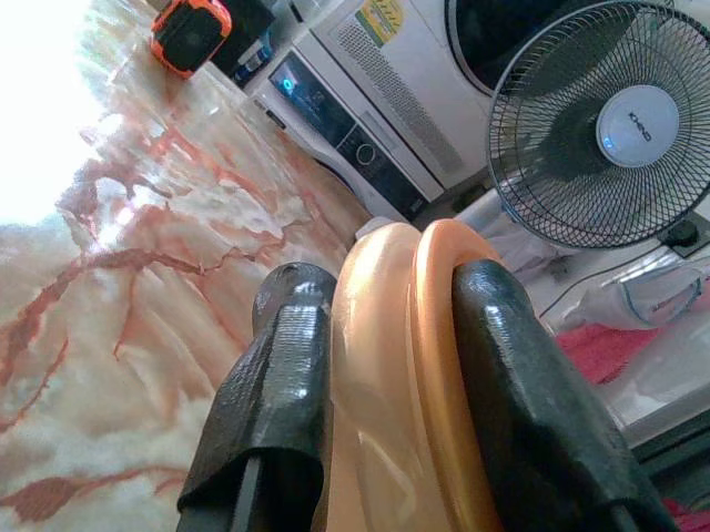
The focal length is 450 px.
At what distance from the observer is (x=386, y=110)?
0.862 m

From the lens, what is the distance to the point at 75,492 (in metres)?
0.170

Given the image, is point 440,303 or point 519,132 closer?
point 440,303

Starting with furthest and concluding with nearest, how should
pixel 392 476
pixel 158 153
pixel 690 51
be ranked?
pixel 690 51 → pixel 158 153 → pixel 392 476

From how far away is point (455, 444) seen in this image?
0.062m

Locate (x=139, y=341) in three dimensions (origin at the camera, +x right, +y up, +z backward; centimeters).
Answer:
(-11.5, -4.1, -23.4)

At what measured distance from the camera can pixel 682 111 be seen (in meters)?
0.537

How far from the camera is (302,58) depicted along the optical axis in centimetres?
78.9

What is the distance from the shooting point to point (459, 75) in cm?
84.8

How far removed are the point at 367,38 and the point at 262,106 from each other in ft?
0.727

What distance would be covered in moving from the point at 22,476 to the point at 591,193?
63.5 cm

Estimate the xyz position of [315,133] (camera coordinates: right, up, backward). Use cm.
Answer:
(-8.1, 24.3, -83.9)

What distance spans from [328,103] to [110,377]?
28.26 inches

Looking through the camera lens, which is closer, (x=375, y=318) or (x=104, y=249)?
(x=375, y=318)

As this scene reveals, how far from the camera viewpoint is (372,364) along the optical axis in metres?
0.070

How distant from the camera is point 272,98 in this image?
0.794 metres

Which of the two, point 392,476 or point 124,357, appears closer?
point 392,476

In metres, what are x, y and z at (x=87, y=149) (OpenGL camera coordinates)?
(-0.182, 0.077, -0.300)

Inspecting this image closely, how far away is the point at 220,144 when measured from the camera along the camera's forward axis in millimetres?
484

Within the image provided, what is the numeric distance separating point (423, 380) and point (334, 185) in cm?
71.8

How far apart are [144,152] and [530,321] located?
0.357 metres

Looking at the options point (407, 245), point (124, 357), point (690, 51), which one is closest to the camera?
point (407, 245)

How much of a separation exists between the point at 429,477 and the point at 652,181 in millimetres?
625
